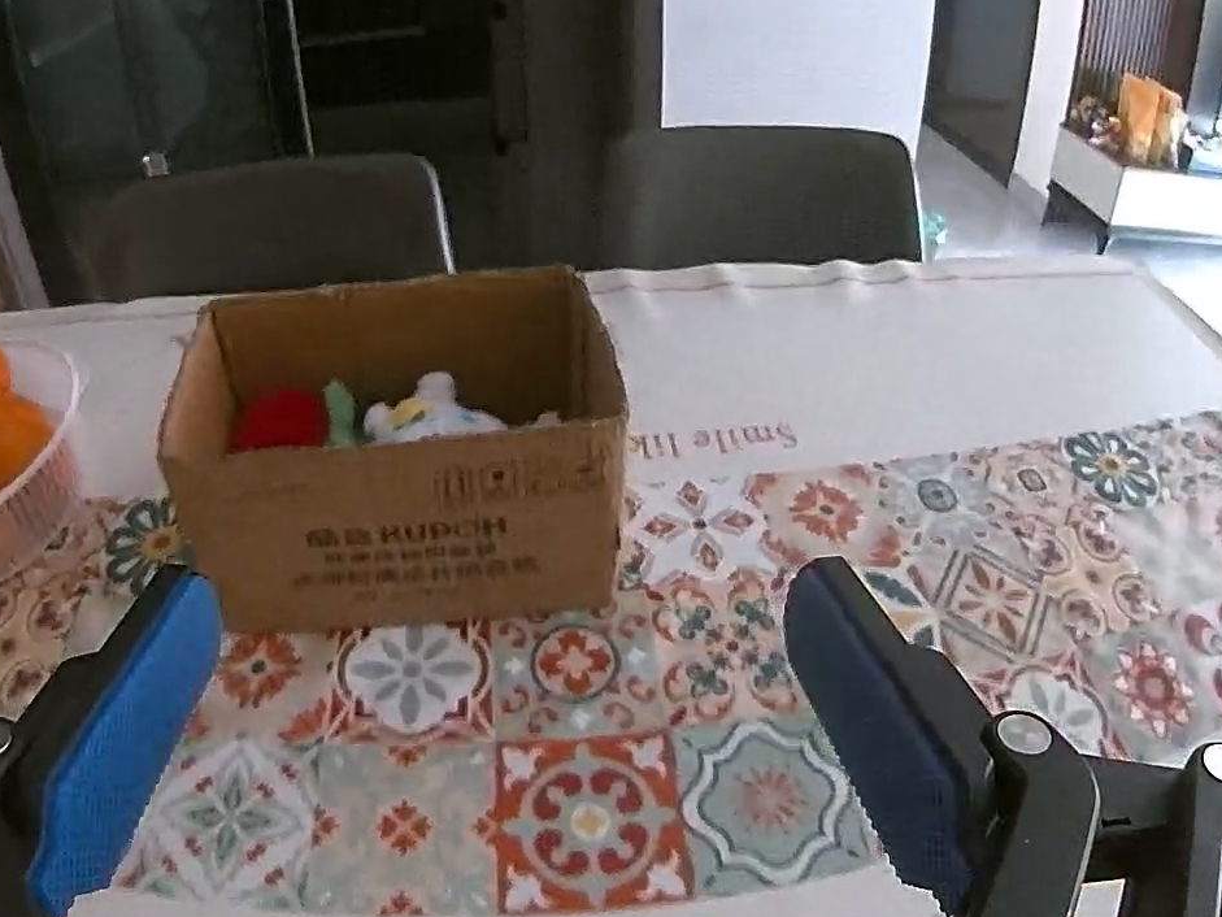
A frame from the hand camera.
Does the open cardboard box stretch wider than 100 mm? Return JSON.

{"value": true}

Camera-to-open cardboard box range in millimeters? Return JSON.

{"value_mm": 408}

